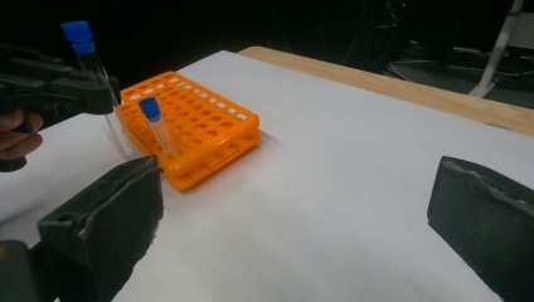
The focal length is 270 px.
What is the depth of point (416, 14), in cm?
176.0
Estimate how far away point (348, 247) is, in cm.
23.7
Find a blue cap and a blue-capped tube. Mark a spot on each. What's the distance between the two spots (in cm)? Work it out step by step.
Blue cap: pixel (77, 30), depth ≈ 19.4 cm
Blue-capped tube: pixel (149, 106), depth ≈ 24.4 cm
Difference across the image ≈ 5.5 cm
Depth difference = 24.4 − 19.4 = 5.0 cm
Total distance = √(difference across the image² + depth difference²) = √(5.5² + 5.0²) = 7.4 cm
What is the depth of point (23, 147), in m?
0.253
